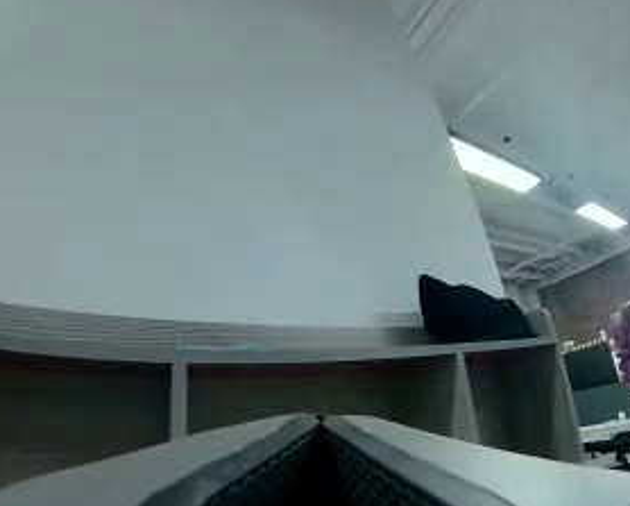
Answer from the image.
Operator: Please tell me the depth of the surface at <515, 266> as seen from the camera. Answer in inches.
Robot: Its depth is about 163.4 inches.
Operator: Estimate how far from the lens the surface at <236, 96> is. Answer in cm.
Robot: The camera is 59.8 centimetres from the surface at <236, 96>.
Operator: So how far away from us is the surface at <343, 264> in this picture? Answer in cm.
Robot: 53.8 centimetres from the camera.
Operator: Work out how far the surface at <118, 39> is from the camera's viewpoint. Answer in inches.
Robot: Its depth is about 21.0 inches.
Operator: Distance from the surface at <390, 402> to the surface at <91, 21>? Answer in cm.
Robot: They're about 87.6 centimetres apart.
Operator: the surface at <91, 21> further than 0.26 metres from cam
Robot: Yes
